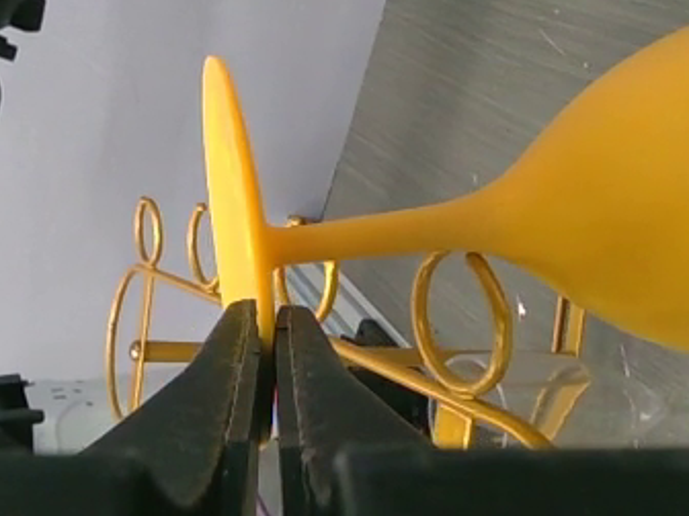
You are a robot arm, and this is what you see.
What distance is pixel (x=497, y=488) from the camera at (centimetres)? Roughly 3.4cm
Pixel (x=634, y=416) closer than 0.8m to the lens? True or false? True
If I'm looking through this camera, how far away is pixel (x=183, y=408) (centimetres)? Roughly 9.2cm
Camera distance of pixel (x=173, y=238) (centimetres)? Roughly 90.5cm
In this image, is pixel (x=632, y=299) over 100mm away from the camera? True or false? True
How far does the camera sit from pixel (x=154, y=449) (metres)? Roughly 0.080m
